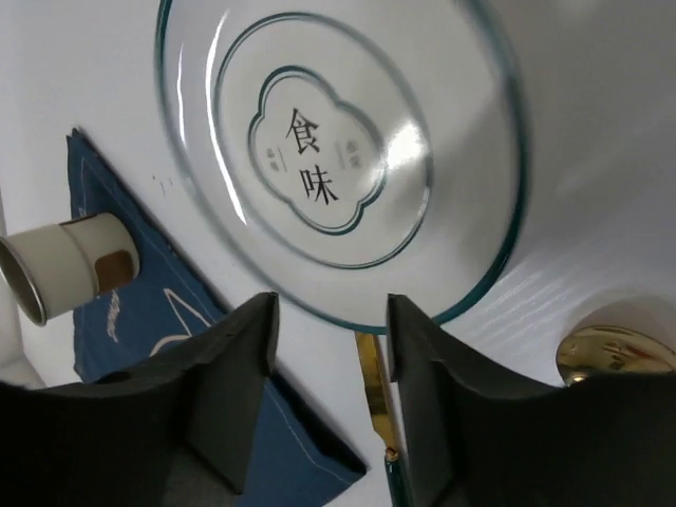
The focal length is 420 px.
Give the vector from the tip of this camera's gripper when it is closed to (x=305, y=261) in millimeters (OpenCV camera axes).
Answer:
(-18, -13, 86)

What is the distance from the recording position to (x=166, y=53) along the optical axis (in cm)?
24.3

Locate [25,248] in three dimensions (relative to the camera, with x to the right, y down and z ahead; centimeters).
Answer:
(-23.8, -0.1, 30.3)

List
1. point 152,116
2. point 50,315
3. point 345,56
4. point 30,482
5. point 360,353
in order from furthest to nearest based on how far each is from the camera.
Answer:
point 50,315
point 152,116
point 360,353
point 345,56
point 30,482

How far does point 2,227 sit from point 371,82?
26.56 inches

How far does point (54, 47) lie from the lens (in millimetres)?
323

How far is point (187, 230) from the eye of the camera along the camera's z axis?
0.985ft

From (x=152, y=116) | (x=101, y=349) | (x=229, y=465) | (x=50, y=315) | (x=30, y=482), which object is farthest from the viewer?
(x=101, y=349)

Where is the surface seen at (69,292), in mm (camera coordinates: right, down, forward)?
(-216, 32, 319)

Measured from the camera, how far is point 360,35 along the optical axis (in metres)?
0.16

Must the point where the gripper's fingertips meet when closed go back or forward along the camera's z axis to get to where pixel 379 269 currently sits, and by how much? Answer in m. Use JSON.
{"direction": "forward", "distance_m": 0.056}

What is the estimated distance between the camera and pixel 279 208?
9.11 inches

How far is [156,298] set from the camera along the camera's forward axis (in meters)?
0.37

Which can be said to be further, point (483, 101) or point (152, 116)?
point (152, 116)

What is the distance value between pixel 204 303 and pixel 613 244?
268mm

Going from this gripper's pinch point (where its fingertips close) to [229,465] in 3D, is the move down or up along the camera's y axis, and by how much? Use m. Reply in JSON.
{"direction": "down", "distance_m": 0.033}

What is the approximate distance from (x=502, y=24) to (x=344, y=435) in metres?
0.25

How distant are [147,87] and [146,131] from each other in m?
0.03

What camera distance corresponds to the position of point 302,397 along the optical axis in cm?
28.8

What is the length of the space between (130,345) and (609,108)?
48.1cm

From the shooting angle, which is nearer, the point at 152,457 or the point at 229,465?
the point at 152,457

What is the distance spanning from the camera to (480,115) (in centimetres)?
15.0

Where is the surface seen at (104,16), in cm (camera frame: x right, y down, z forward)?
(-16.0, -15.4, 26.9)

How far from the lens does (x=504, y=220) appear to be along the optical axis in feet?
0.52

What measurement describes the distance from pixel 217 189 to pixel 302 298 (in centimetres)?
8.8

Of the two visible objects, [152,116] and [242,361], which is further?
[152,116]

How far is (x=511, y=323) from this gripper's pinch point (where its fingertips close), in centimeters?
7.9
